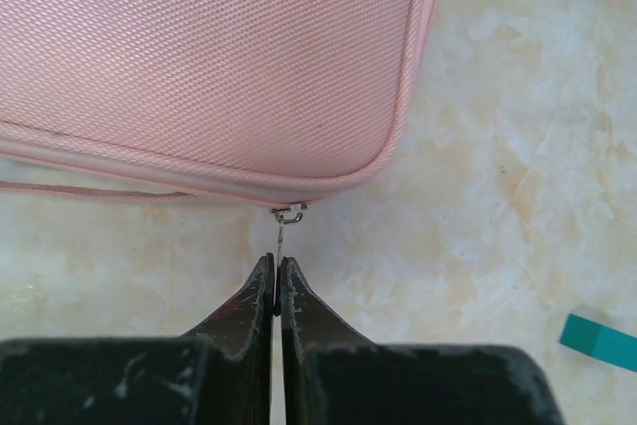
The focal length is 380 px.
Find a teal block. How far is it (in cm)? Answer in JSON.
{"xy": [592, 338], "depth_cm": 27.2}
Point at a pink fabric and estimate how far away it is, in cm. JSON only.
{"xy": [240, 92], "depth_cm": 11.4}
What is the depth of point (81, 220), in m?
0.206
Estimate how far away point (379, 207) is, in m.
0.246
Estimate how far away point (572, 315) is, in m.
0.290
